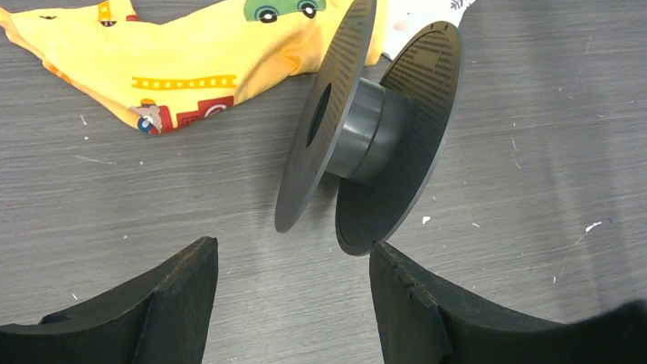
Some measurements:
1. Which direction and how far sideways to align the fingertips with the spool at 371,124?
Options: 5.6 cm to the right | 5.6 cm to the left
5.6 cm to the right
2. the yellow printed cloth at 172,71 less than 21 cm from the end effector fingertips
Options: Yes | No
No
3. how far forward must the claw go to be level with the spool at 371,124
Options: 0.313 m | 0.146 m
0.146 m
